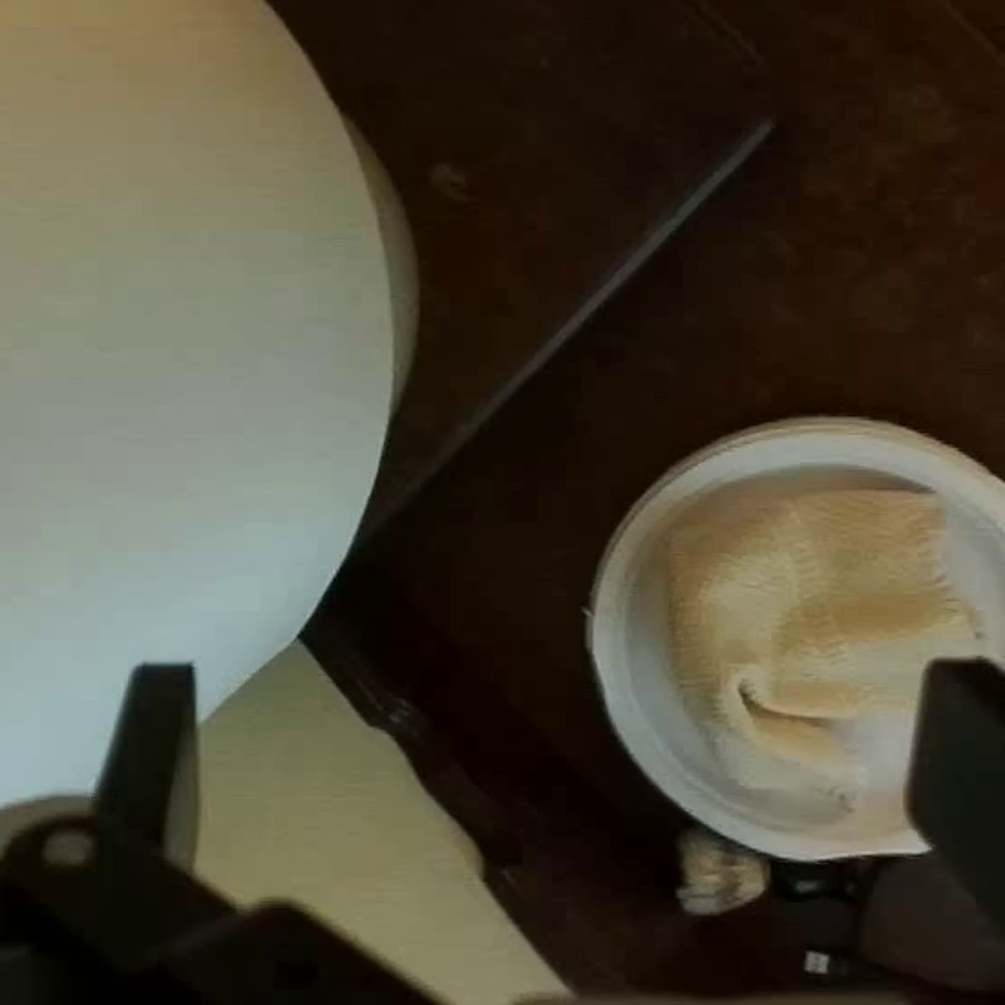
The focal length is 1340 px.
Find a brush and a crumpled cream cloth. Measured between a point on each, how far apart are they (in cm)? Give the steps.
Brush: pixel (722, 878), depth ≈ 80.1 cm
Crumpled cream cloth: pixel (814, 613), depth ≈ 73.1 cm
Gap across the image ≈ 16.4 cm
Depth gap = 80.1 - 73.1 = 7.0 cm
Distance = sqrt(gap across the image^2 + depth gap^2) = sqrt(16.4^2 + 7.0^2) = 17.8 cm
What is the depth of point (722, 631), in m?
0.72
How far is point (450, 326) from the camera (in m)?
0.69
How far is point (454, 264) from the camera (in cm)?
67.6
